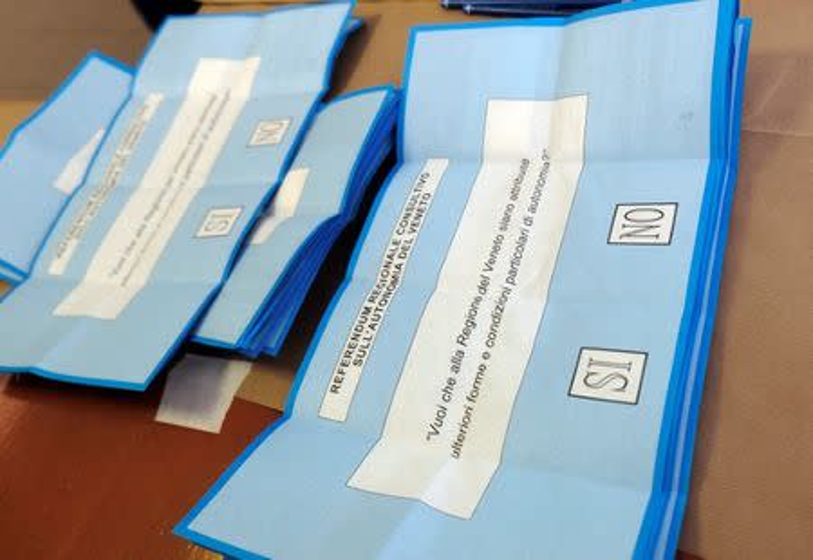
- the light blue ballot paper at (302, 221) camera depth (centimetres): 96.5
